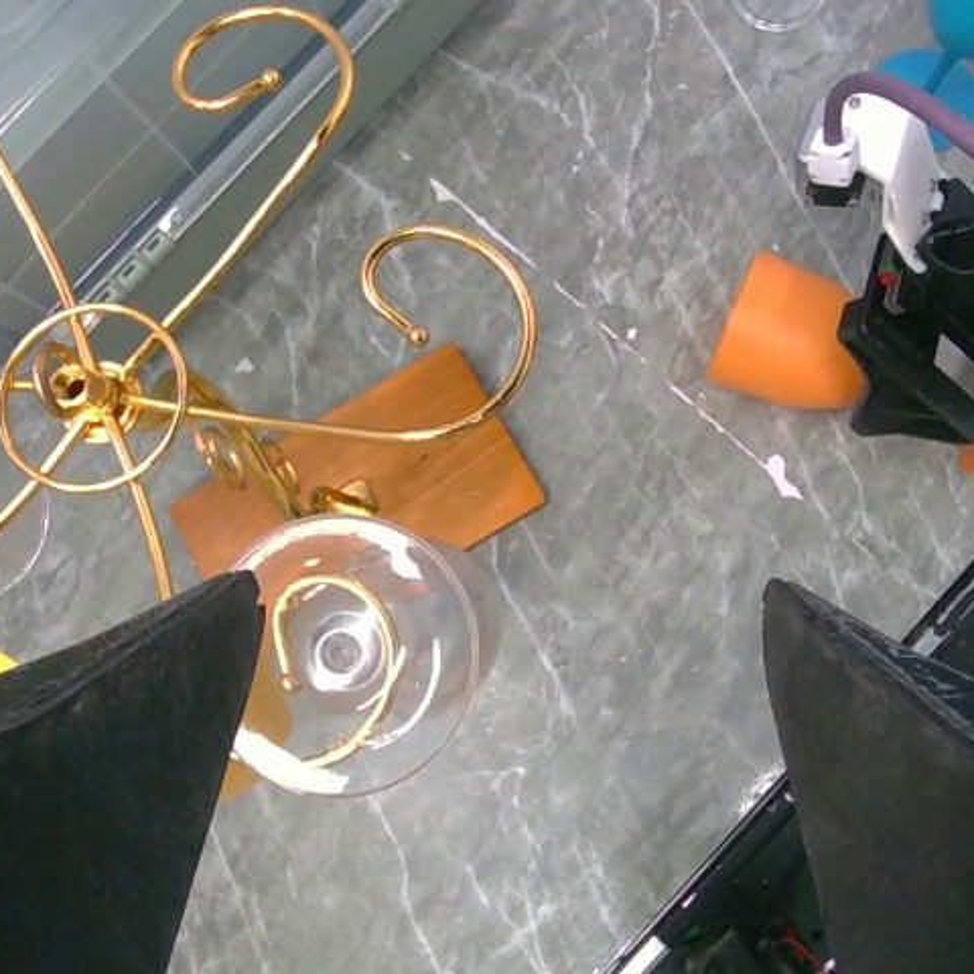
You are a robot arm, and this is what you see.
Depth reading at the gold rack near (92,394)? -> 244 mm
What's the sideways correction so the jaws line up with the gold rack? -> Left: 120 mm
